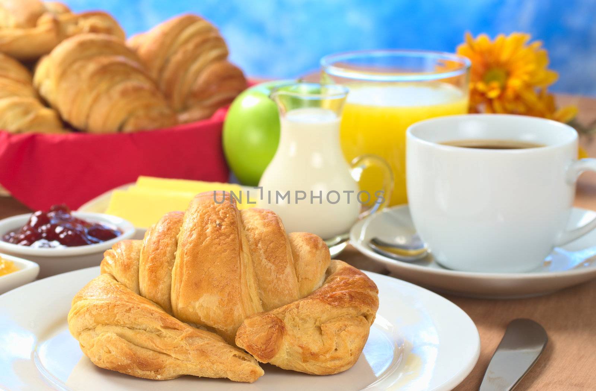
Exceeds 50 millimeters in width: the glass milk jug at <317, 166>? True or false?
True.
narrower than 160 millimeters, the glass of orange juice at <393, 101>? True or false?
True.
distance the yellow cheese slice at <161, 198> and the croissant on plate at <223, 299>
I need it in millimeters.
161 millimeters.
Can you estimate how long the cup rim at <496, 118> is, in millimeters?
84 millimeters.
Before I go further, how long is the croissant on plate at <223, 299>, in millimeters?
121 millimeters.
